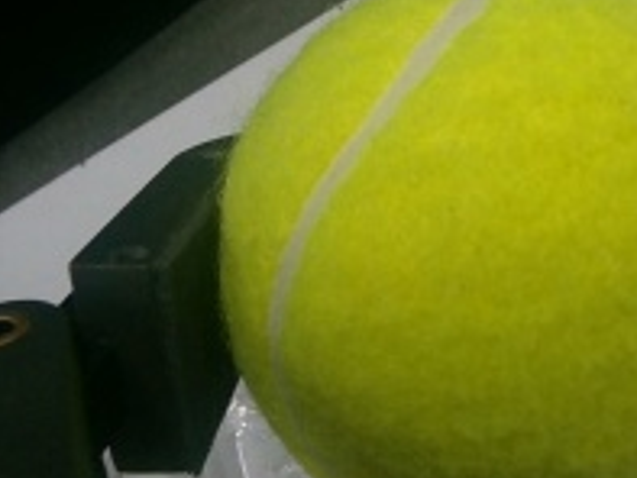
**Question:** How far from the camera would you say the spot at x=185, y=408 is (m)? Round it. Just the number.
**Answer:** 0.08

**Question:** How far from the camera would you say the spot at x=538, y=221 is (m)? Round it. Just the number.
**Answer:** 0.06

**Question:** How far from the camera would you say the spot at x=551, y=182 is (m)? Round it. Just the number.
**Answer:** 0.06

**Question:** How far from the camera would you say the spot at x=603, y=114 is (m)? Round it. Just the number.
**Answer:** 0.06

**Question:** How far from the camera would you say the spot at x=502, y=237 is (m)? Round it. Just the number.
**Answer:** 0.06

**Question:** How far from the camera would you say the spot at x=512, y=334 is (m)? Round it. Just the number.
**Answer:** 0.06

